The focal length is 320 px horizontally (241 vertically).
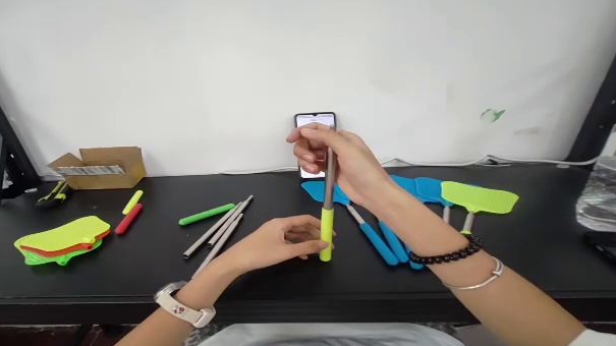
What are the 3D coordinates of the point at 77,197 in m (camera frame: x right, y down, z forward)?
(-0.456, 0.064, 0.577)

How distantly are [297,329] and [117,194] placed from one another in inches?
17.27

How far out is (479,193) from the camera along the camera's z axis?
569mm

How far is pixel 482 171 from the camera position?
0.714 meters

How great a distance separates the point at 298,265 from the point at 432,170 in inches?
17.27

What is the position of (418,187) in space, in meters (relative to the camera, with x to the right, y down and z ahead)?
(0.180, 0.032, 0.585)

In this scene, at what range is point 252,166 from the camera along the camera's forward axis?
688 millimetres

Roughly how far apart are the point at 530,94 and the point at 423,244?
553 millimetres

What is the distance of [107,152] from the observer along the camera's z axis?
618 millimetres

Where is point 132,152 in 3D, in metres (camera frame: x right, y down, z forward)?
(-0.364, -0.056, 0.622)

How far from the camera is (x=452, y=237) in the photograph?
295 mm

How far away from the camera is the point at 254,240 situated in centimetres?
32.3

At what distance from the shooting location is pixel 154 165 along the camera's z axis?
2.192 feet

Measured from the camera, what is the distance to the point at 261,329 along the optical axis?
0.474 metres

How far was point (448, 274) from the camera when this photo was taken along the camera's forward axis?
0.974ft
